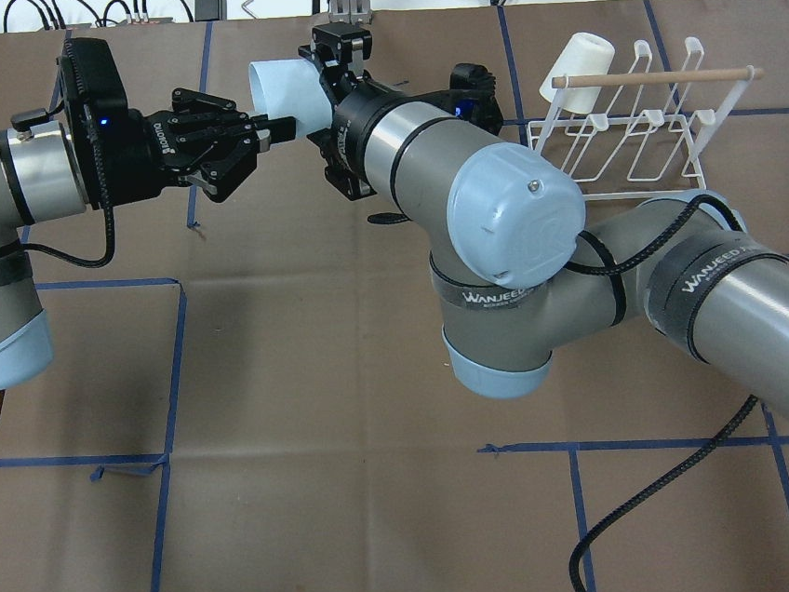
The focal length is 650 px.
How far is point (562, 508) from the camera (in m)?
0.749
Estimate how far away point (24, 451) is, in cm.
80.5
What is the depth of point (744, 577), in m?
0.713
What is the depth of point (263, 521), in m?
0.759
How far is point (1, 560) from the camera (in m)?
0.760
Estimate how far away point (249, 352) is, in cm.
84.6
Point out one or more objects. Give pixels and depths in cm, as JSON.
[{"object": "white ikea cup", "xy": [585, 54], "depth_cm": 81.9}, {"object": "white wire cup rack", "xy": [649, 135], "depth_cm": 94.9}, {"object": "aluminium frame post", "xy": [349, 3], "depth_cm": 103.4}]
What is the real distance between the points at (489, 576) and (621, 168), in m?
0.576
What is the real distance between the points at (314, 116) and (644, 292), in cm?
31.7
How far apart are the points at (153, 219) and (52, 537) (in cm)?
43.5
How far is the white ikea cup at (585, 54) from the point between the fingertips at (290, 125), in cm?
44.8
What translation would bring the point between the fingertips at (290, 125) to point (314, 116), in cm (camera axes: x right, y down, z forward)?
2.1, -0.9, 0.7
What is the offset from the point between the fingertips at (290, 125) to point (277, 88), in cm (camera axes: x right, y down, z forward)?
-1.0, -2.7, -1.7
